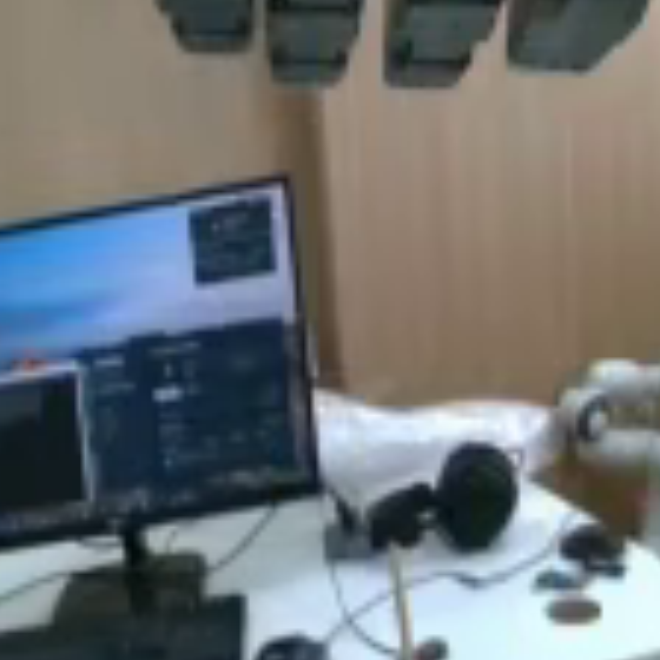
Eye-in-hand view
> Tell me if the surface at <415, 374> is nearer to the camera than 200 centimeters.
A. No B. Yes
A
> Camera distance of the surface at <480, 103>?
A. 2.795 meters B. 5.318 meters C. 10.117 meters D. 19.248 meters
A
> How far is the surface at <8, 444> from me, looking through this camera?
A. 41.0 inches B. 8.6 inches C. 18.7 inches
A
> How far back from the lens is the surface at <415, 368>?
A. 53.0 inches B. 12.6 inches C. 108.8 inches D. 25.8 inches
C
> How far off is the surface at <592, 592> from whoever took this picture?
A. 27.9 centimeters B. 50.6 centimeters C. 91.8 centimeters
C
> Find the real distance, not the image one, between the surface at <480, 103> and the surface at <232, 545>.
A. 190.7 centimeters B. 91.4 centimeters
A
